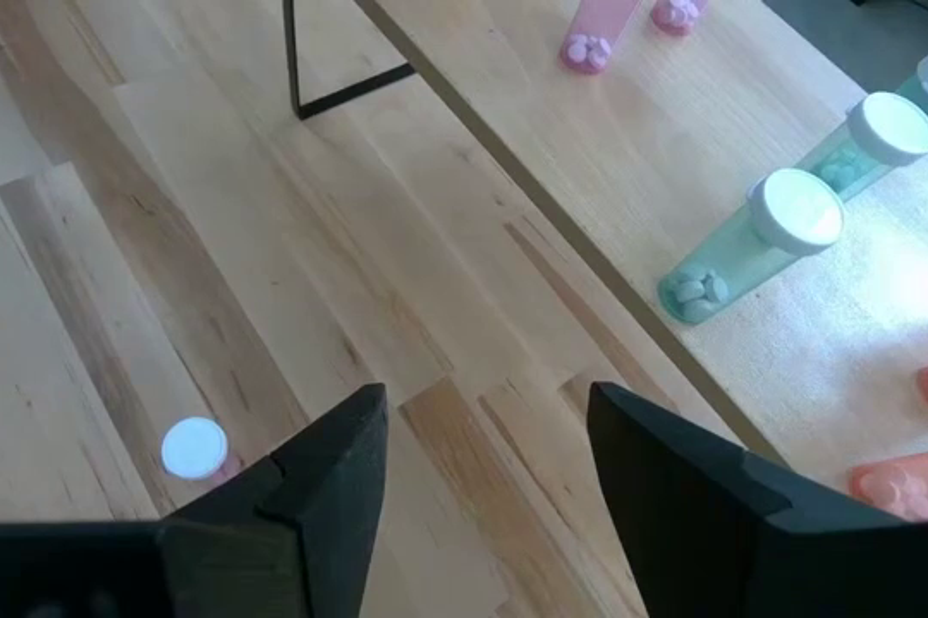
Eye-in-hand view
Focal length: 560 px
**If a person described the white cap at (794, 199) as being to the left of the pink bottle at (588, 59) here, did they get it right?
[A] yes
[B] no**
B

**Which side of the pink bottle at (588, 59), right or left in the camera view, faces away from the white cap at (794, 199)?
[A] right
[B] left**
B

